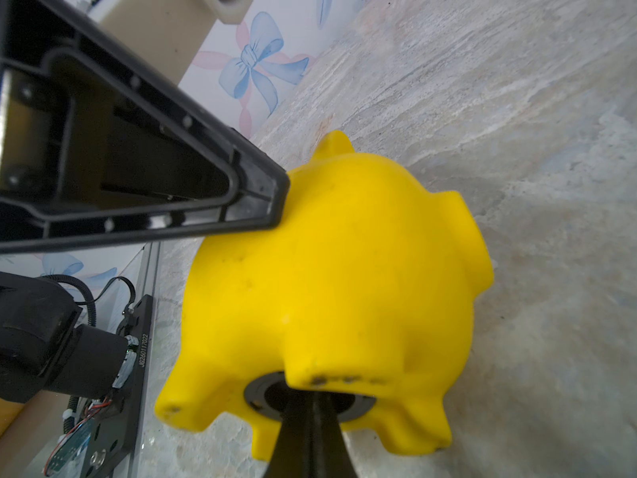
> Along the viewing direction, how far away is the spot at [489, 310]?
4.8 inches.
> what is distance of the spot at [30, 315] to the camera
9.2 inches.
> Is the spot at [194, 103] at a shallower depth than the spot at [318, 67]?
Yes.
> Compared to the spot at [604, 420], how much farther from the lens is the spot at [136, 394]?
6.8 inches.
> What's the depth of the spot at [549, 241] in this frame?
4.8 inches.
